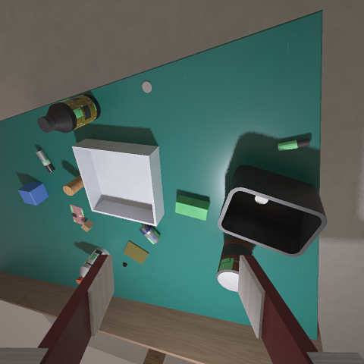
Distance of the bottle @ (69,114) from the lens? A rough figure will do.
About 17 in
Find the depth of the spot at (359,232). A rough figure will do.
About 55 in
Please report the distance between the lens and the can @ (232,262). A rough figure will do.
About 20 in
If I'm looking through this camera, how far away is the bin @ (270,215)? A rough figure will do.
About 20 in
